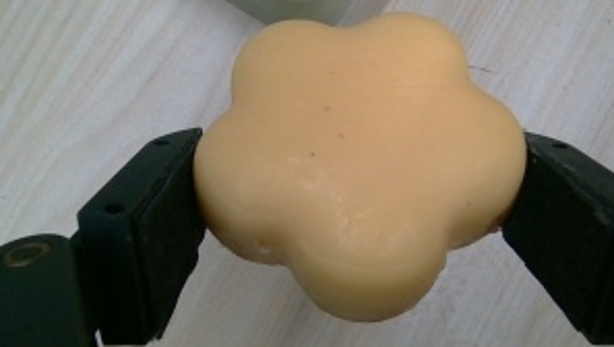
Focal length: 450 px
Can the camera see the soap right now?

Yes

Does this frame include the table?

Yes

